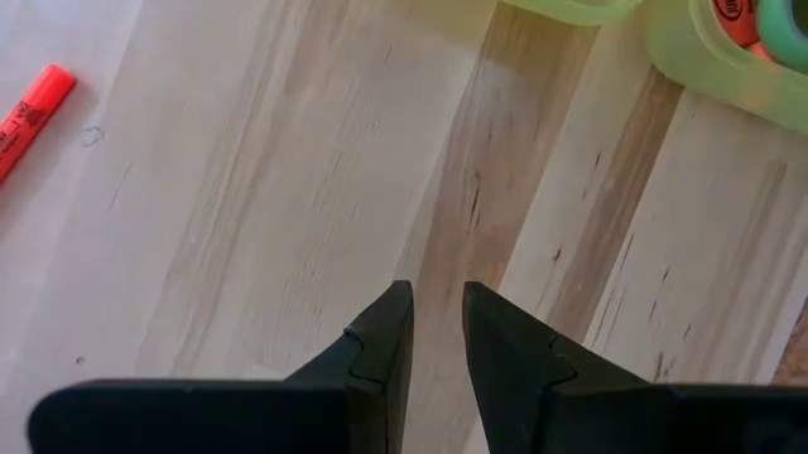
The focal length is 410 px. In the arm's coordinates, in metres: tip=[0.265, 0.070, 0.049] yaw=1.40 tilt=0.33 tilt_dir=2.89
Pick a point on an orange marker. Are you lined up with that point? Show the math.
Orange marker: pixel (30, 112)
Spot straight below the gripper: (427, 271)
Gap right in the picture: about -0.155 m
Gap up in the picture: about 0.065 m
Picture right, in the arm's axes = (cos(yaw), sin(yaw)) = (cos(1.40), sin(1.40)) = (0.170, 0.985)
Picture up, in the arm's axes = (-sin(yaw), cos(yaw)) = (-0.985, 0.170)
Move = gap right * picture right + gap up * picture up = -0.155 * (0.170, 0.985) + 0.065 * (-0.985, 0.170) = (-0.090, -0.142) m
Goal = tip + move = (0.265, 0.070) + (-0.090, -0.142) = (0.175, -0.072) m
Length of the move = sqrt((-0.090)^2 + (-0.142)^2) = 0.168 m
Lined up (within 0.02 m)? 0.168 >= 0.02, so no
